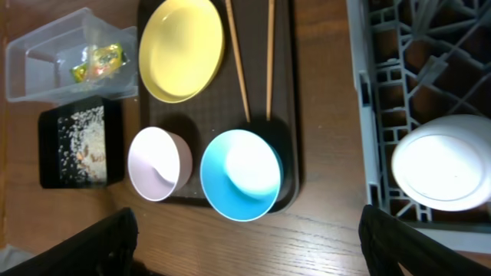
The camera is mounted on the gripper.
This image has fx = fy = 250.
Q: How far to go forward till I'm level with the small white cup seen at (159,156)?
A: 0.32 m
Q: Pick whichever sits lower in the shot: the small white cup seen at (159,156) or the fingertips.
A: the fingertips
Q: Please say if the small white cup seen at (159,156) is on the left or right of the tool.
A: left
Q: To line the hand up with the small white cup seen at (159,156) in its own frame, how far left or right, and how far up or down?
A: left 0.15 m; down 0.15 m
